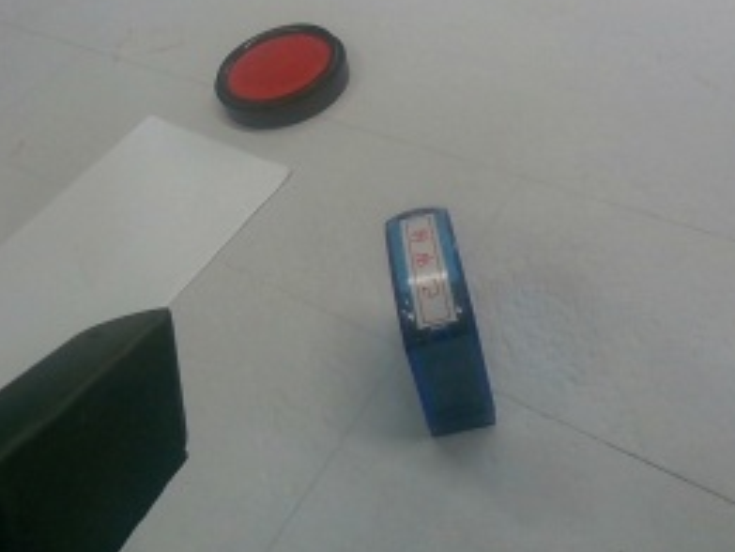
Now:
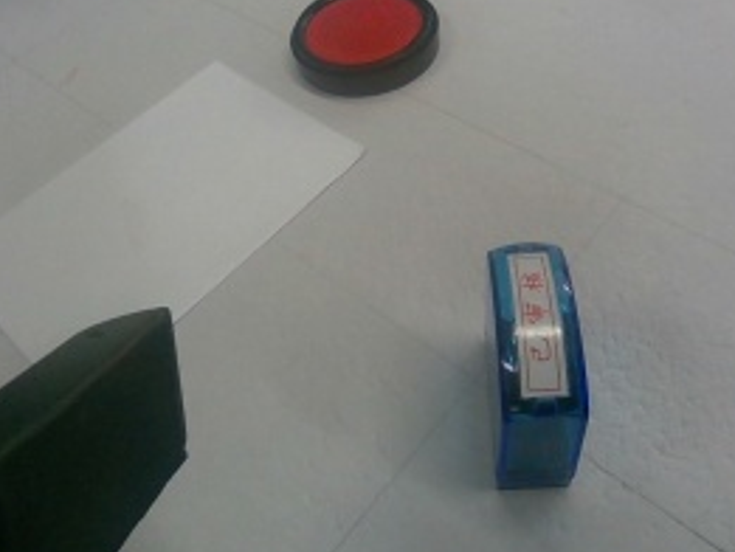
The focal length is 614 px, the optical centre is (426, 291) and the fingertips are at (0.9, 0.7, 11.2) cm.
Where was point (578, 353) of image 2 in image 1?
[463, 286]
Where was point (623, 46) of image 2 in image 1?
[510, 50]
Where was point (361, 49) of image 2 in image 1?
[279, 84]
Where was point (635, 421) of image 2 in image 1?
[548, 360]
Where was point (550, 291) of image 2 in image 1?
[435, 240]
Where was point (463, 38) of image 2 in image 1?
[369, 62]
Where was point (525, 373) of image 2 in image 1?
[419, 309]
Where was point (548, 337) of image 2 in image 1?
[435, 277]
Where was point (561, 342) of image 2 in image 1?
[447, 278]
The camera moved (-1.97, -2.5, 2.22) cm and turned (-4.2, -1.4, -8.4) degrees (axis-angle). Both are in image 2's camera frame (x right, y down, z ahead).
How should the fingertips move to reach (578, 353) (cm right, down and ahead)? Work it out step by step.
Same point in image 1: (463, 286)
Lens distortion: small
Without the rotation = (463, 286) rotated by (4.2, 1.4, 8.4) degrees = (482, 248)
Parallax in y = 248 − 353 = -105 px
Pixels from centre = 248 − 291 = -43 px
Depth = (focal length × move down − pixels from centre × move ahead) / parallax = (614 × (-2.5) − (-43) × 2.22) / (-105) = (-1535 − (-95.46)) / (-105) = -1439.54 / (-105) = 13.7 cm
Right of the camera = (x − centre x) × depth / focal length = (578 − 426) × 13.7 / 614 = 3.4 cm
Down from the camera = (y − centre y) × depth / focal length = (353 − 291) × 13.7 / 614 = 1.4 cm
Offset = (right, down, depth) − fingertips = (3.4, 1.4, 13.7) − (0.9, 0.7, 11.2) = (2.5, 0.7, 2.5) cm
Between the fingers? no
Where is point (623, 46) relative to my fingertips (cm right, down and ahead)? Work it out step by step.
Same point in image 1: (510, 50)
Lens distortion: small
Without the rotation = (510, 50) rotated by (4.2, 1.4, 8.4) degrees = (567, 12)
Parallax in x = 567 − 623 = -56 px
Pixels from centre = 567 − 426 = 141 px
Depth = (focal length × move right − pixels from centre × move ahead) / parallax = (614 × (-1.97) − 141 × 2.22) / (-56) = (-1209.58 − 313.02) / (-56) = -1522.6 / (-56) = 27.2 cm
Right of the camera = (x − centre x) × depth / focal length = (623 − 426) × 27.2 / 614 = 8.7 cm
Down from the camera = (y − centre y) × depth / focal length = (46 − 291) × 27.2 / 614 = -10.9 cm
Offset = (right, down, depth) − fingertips = (8.7, -10.9, 27.2) − (0.9, 0.7, 11.2) = (7.8, -11.6, 16.0) cm
Between the fingers? no
